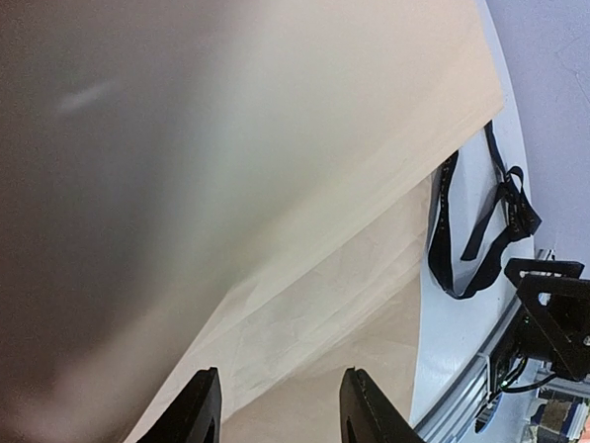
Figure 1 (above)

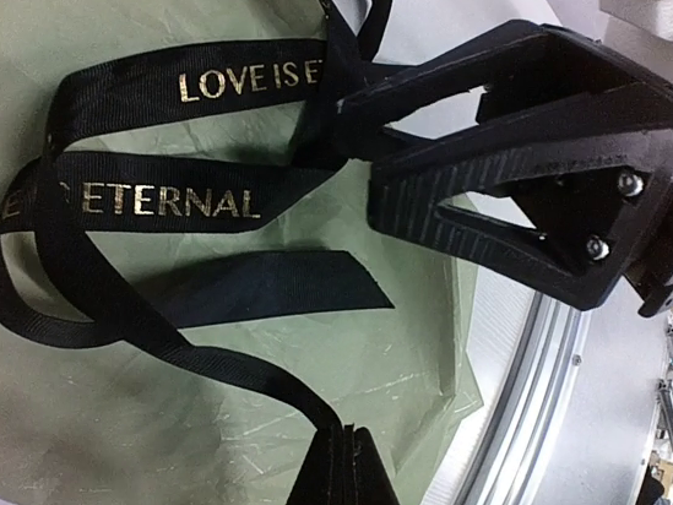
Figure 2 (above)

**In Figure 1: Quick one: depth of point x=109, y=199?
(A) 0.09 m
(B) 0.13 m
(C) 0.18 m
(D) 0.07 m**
B

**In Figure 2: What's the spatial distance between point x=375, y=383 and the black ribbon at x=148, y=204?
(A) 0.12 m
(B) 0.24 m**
A

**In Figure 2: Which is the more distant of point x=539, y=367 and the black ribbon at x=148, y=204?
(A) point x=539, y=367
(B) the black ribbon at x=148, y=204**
A

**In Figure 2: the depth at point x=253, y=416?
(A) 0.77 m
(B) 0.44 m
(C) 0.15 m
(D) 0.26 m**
C

